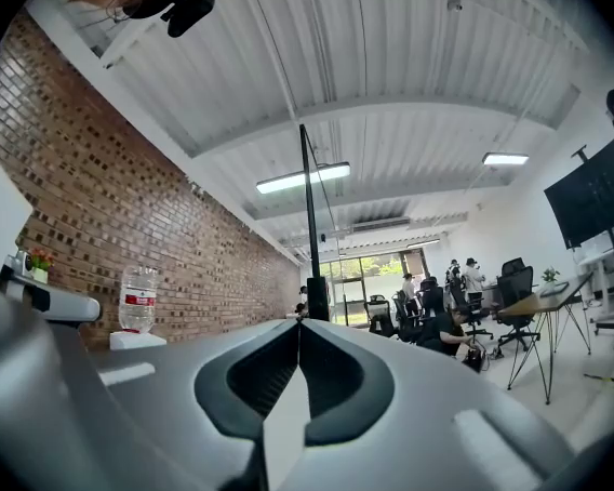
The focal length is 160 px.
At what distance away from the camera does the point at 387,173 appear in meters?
2.120

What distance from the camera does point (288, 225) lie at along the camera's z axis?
3.405 meters

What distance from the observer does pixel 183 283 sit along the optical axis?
121.7cm

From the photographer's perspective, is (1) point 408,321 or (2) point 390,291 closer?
(1) point 408,321

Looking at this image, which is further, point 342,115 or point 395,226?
point 395,226

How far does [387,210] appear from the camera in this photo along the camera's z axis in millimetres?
3004

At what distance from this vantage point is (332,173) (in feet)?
5.213

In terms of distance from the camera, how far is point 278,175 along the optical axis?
6.770 ft

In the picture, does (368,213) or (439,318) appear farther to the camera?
(368,213)

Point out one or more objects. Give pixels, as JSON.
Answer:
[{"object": "whiteboard", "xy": [309, 228]}]

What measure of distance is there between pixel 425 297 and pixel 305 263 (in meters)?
2.874

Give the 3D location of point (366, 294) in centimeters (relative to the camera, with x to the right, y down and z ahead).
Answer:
(147.1, 121.2, 379.2)

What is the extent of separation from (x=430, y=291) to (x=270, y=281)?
2739 millimetres

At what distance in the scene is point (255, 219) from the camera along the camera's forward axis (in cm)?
279.9

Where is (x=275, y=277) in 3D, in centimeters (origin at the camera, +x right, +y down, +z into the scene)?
(-62.9, 63.2, 315.4)

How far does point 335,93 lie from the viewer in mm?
1114

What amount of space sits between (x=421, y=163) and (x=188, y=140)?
296.3cm

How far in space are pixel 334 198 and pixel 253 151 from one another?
142.9cm
